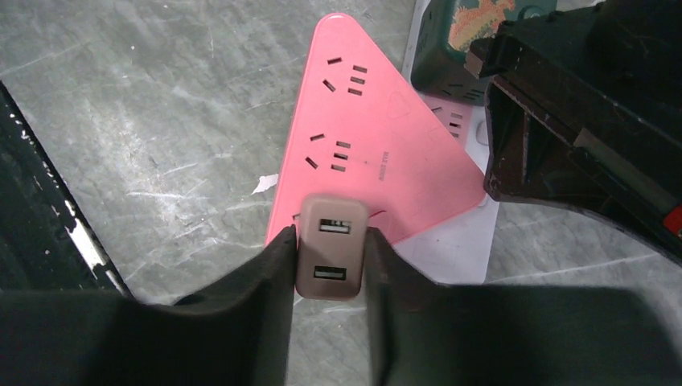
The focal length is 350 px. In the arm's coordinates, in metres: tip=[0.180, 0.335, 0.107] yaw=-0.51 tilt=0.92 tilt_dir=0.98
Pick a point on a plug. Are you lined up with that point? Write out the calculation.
Plug: pixel (334, 217)
Spot straight below the gripper: (333, 235)
Error right in the image ~ -0.001 m
Error up in the image ~ 0.008 m
Image right, in the arm's axes = (cos(yaw), sin(yaw)) = (cos(-0.51), sin(-0.51)) = (0.873, -0.488)
Image up, in the arm's axes = (-sin(yaw), cos(yaw)) = (0.488, 0.873)
Move = error right * image right + error up * image up = -0.001 * (0.873, -0.488) + 0.008 * (0.488, 0.873) = (0.003, 0.007) m
Target = tip + move = (0.180, 0.335) + (0.003, 0.007) = (0.183, 0.342) m
Length of the move = sqrt(0.003**2 + 0.007**2) = 0.008 m
Lined up (within 0.02 m)? 0.008 < 0.02, so yes
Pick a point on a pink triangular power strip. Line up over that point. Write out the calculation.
Pink triangular power strip: pixel (375, 153)
Spot straight below the gripper: (333, 235)
Error right in the image ~ 0.024 m
Error up in the image ~ 0.041 m
Image right, in the arm's axes = (cos(yaw), sin(yaw)) = (cos(-0.51), sin(-0.51)) = (0.873, -0.488)
Image up, in the arm's axes = (-sin(yaw), cos(yaw)) = (0.488, 0.873)
Move = error right * image right + error up * image up = 0.024 * (0.873, -0.488) + 0.041 * (0.488, 0.873) = (0.041, 0.024) m
Target = tip + move = (0.180, 0.335) + (0.041, 0.024) = (0.221, 0.359) m
Length of the move = sqrt(0.041**2 + 0.024**2) = 0.048 m
Already lined up (within 0.02 m)? 0.048 >= 0.02, so no
